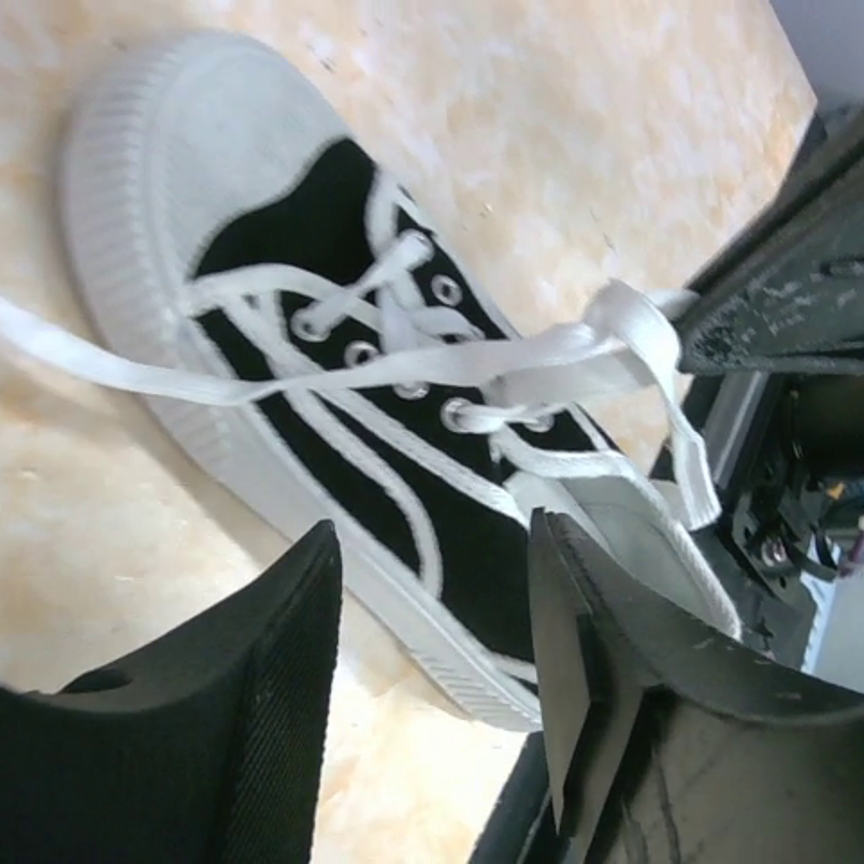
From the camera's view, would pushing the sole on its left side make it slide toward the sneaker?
yes
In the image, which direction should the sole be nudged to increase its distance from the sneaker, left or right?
left
